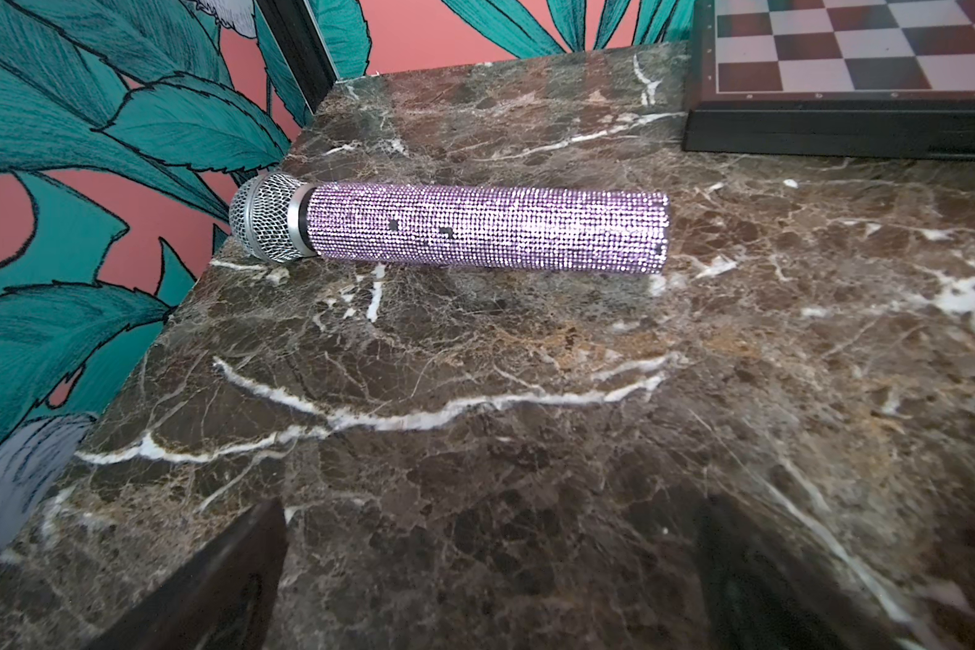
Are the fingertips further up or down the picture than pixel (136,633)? up
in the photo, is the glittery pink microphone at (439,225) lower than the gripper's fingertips no
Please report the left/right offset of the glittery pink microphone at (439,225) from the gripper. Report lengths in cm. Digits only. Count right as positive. -2.2
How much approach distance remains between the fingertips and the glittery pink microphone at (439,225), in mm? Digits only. 135
